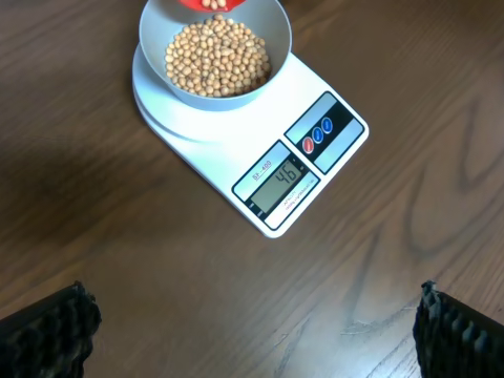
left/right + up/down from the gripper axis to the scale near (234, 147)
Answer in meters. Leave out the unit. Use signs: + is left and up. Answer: (0.021, -0.031)
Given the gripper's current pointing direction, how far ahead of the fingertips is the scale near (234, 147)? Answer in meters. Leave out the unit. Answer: 0.226
